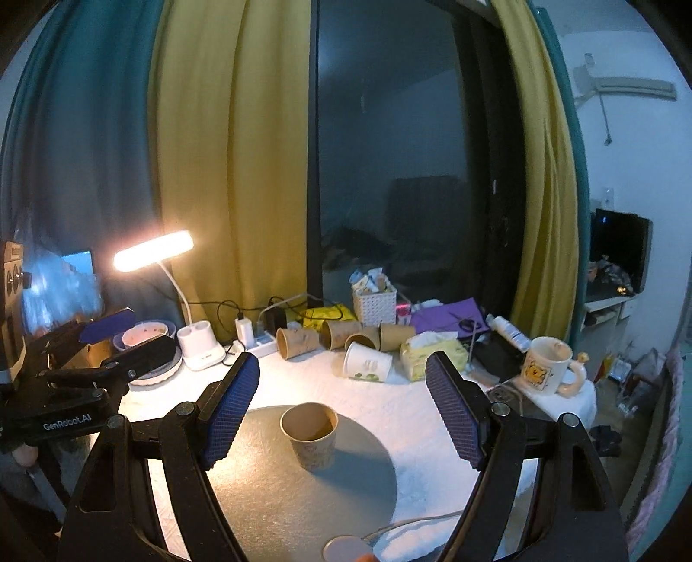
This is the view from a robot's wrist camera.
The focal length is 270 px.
the white cup near (368,368) longest visible dimension	91 millimetres
range to the mat near (277,497)	253 millimetres
camera-to-white cup near (368,368) distance	483 millimetres
